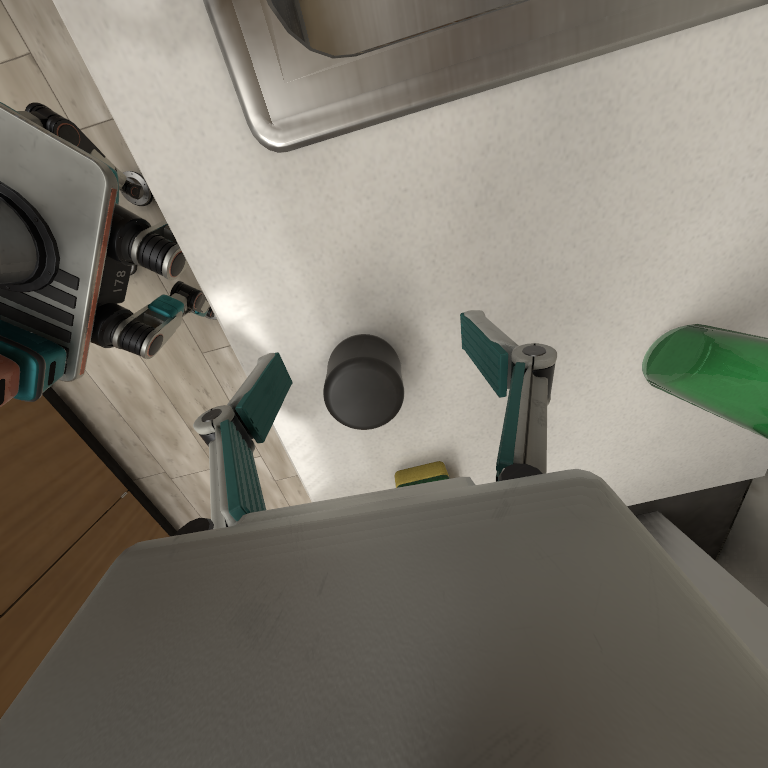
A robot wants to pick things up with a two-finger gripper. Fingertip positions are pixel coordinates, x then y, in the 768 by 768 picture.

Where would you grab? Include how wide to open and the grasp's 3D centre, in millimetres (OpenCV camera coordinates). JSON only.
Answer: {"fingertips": [[315, 379], [412, 381]], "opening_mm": 89, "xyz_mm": [-18, -3, 254]}

